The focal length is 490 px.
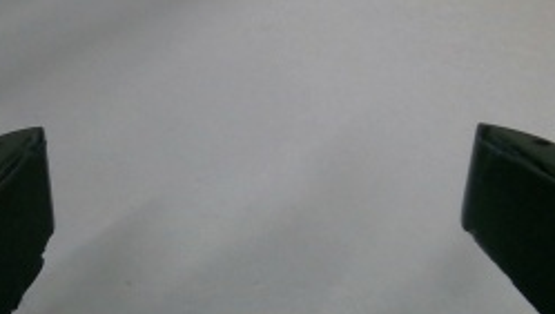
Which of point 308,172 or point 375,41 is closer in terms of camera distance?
point 308,172

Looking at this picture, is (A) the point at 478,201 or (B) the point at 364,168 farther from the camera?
(B) the point at 364,168

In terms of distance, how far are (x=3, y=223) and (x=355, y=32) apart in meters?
0.137

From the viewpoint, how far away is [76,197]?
0.125 meters

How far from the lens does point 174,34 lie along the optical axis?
16.1 centimetres

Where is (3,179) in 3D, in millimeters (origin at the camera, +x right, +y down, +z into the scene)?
(-42, 4, 70)

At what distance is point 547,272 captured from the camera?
8.2cm

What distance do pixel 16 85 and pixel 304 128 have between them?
90 mm

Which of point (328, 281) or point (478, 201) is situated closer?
point (478, 201)

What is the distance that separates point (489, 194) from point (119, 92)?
10.5 centimetres

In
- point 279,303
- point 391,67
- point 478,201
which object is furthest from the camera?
point 391,67

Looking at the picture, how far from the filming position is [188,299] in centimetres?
11.7

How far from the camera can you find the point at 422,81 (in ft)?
0.546

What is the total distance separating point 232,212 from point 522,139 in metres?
0.070

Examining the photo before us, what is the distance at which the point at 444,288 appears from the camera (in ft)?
0.426

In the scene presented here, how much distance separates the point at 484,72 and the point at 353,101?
49 millimetres

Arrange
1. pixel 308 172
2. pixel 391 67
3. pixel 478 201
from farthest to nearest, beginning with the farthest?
1. pixel 391 67
2. pixel 308 172
3. pixel 478 201

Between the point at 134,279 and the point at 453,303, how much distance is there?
0.078 meters

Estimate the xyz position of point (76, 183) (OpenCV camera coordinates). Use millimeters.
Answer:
(-55, 8, 127)

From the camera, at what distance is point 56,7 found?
159 mm

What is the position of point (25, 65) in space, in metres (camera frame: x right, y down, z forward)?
(-0.081, -0.029, 0.145)

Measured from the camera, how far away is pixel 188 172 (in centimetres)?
13.5

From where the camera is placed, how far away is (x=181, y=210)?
129 millimetres
